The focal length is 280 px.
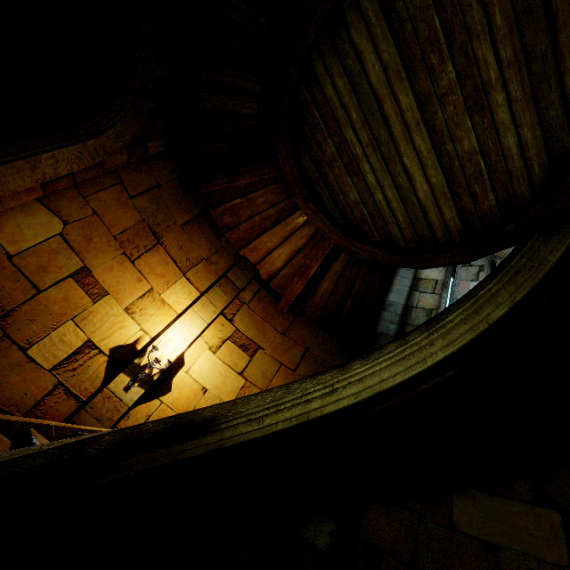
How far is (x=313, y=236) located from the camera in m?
5.43

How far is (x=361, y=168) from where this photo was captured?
4008 millimetres

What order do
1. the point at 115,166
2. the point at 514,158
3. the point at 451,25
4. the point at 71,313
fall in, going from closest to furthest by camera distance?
the point at 451,25
the point at 514,158
the point at 71,313
the point at 115,166

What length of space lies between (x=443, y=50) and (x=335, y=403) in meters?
3.79

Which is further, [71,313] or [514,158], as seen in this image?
[71,313]

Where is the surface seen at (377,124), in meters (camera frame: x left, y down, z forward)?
(-1.16, -2.03, 3.59)

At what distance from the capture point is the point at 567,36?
250cm

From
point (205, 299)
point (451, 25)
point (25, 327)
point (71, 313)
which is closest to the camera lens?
point (451, 25)

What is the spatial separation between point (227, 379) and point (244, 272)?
238 centimetres

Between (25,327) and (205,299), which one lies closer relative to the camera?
(25,327)

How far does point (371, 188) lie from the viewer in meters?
4.10

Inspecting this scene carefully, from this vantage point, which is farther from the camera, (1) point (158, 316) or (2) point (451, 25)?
(1) point (158, 316)

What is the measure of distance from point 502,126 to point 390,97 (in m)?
1.24

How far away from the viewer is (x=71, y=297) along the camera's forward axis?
14.0 ft

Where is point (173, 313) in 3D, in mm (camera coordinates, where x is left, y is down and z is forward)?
(2097, 543, 5348)

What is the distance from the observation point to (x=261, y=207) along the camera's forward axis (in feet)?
18.5

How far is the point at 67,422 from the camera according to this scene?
3889 mm

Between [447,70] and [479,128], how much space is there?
2.31 feet

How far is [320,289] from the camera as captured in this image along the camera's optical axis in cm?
619

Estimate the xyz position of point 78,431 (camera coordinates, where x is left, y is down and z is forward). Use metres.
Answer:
(2.69, 1.91, 3.72)

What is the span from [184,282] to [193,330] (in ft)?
3.30

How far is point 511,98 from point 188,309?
5.41m

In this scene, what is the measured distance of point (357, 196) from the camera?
4.27 meters
